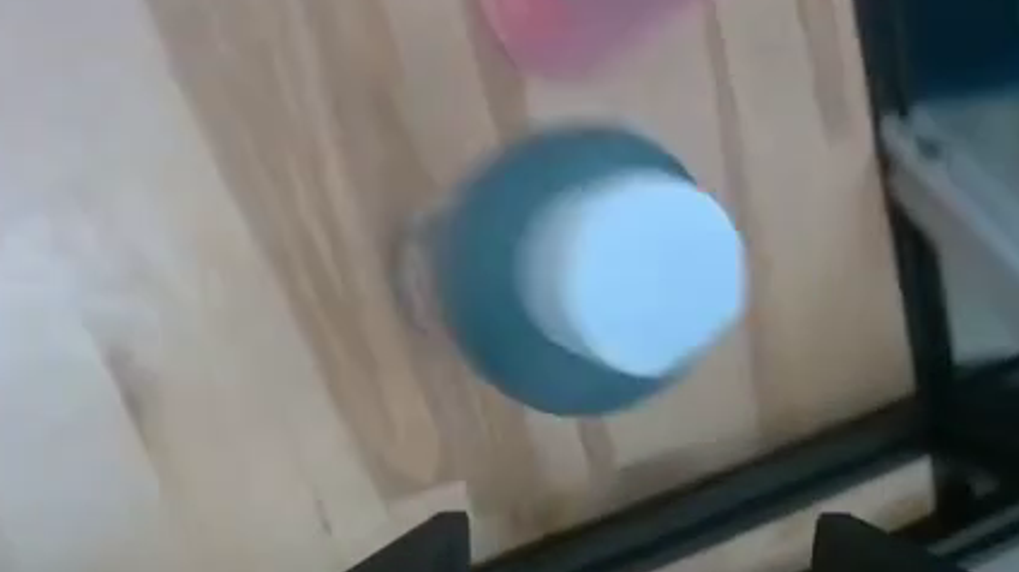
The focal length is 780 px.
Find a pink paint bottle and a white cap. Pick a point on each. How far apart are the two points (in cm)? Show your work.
Pink paint bottle: pixel (568, 8), depth ≈ 24.9 cm
White cap: pixel (633, 277), depth ≈ 10.7 cm
Gap across the image ≈ 11.0 cm
Depth gap = 24.9 - 10.7 = 14.2 cm
Total distance = √(gap across the image² + depth gap²) = √(11.0² + 14.2²) = 18.0 cm
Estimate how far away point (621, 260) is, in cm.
10.6
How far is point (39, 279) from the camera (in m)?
0.221
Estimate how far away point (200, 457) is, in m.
0.242
